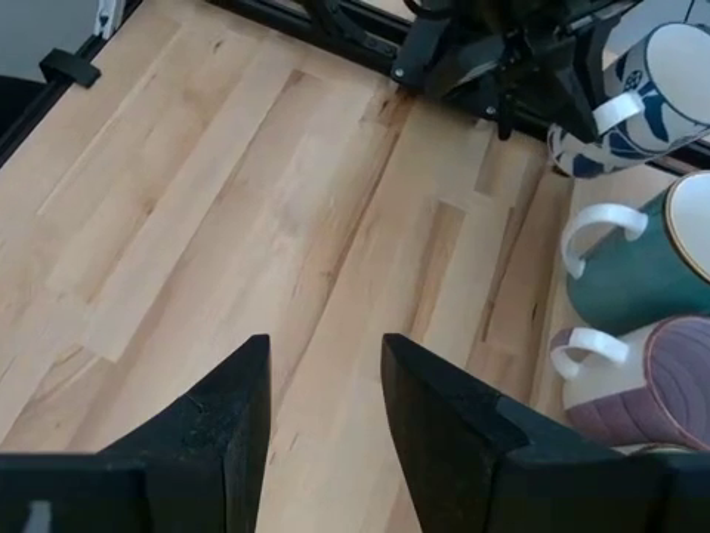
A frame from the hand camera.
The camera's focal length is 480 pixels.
### find the forward offset of the blue-and-white patterned mug @ (x=679, y=67) from the fingertips along the tool axis
Answer in cm. A rough figure will do.
Still 27 cm.

### Where's the lilac mug @ (x=663, y=385) relative to you, gripper frame, all three ways? Answer in cm. A rough figure will do.
Move the gripper 21 cm right, 11 cm down and 14 cm forward.

### Which one, up or down in the camera frame, makes the tool point straight at the blue-and-white patterned mug @ (x=679, y=67)?
Nudge it up.

### Depth to the green mug @ (x=676, y=264), please. Answer in cm. A rough figure will do.
I'd estimate 30 cm.

### Would lining up on the green mug @ (x=676, y=264) mean heading right?
Yes.

### How far do the fingertips need to slide left or right to match up with the blue-and-white patterned mug @ (x=679, y=67)? Answer in cm. A rough figure will do.
Estimate: 27 cm right.

